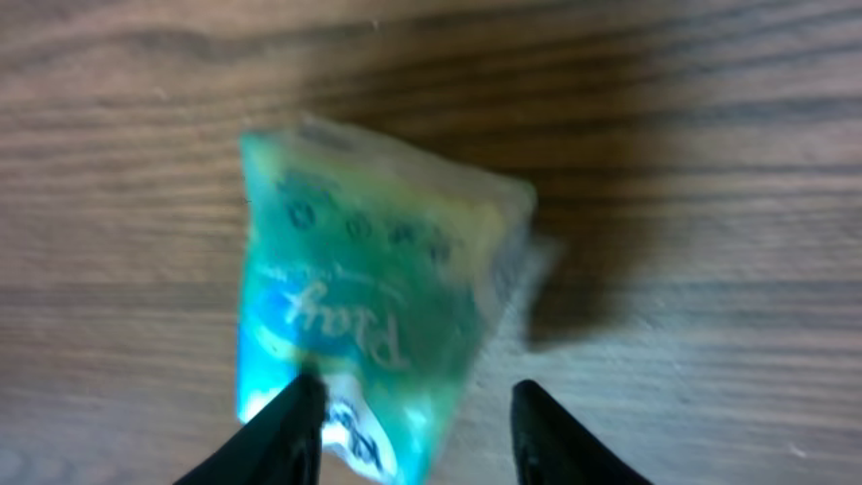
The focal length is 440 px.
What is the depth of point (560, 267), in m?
0.096
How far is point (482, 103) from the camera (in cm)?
8.7
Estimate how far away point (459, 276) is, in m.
0.072
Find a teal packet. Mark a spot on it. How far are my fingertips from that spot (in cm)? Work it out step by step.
Where the fingertips would meet: at (426, 401), depth ≈ 9.5 cm
Teal packet: at (387, 228), depth ≈ 7.1 cm
Forward = object depth − fingertip depth = 7.1 − 9.5 = -2.4 cm
Right of the fingertips ≈ -0.6 cm
Down from the fingertips ≈ -3.7 cm
Distance = √(forward² + right² + down²) = √((-2.4)² + (-0.6)² + (-3.7)²) = 4.5 cm
